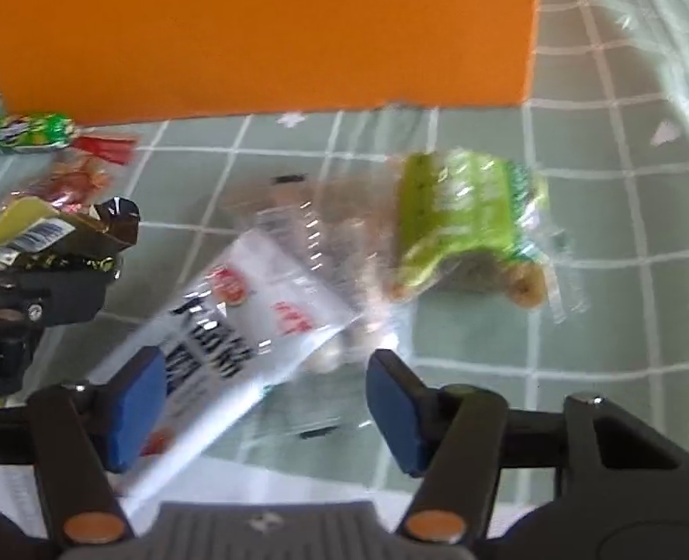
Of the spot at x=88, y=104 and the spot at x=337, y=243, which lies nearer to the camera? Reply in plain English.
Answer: the spot at x=337, y=243
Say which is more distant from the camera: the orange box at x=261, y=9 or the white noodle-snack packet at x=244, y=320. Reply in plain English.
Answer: The orange box, it's more distant.
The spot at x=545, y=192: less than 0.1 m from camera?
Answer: Nope.
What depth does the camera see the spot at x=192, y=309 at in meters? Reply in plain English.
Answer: I'd say 0.203 m.
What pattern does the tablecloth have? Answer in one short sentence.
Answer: It has a grid of pale lines forming large squares.
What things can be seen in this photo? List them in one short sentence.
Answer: There is an orange box-like object, a white packet, a clear packet, a bright green packet, some small wrapped items on the left, a checked cloth and black gripper parts with blue pads.
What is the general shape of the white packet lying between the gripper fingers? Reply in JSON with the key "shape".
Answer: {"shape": "long rectangle"}
